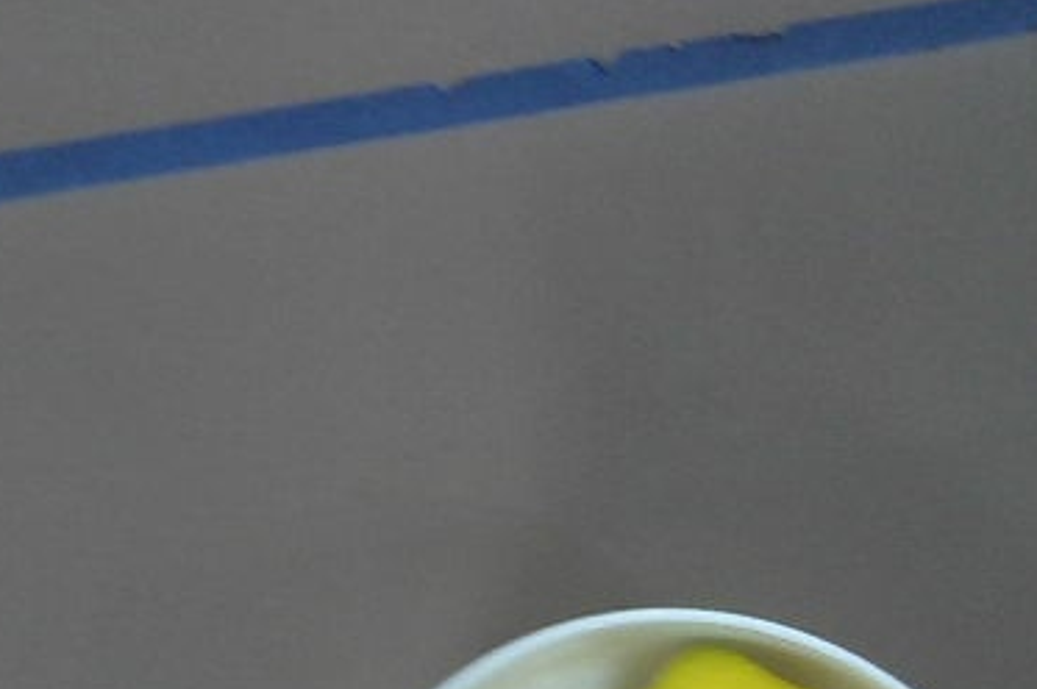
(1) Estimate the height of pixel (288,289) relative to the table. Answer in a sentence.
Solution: Relative to the table, the height of pixel (288,289) is 0.0 centimetres.
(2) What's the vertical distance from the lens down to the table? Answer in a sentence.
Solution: The lens's height over the table is 24.8 centimetres.
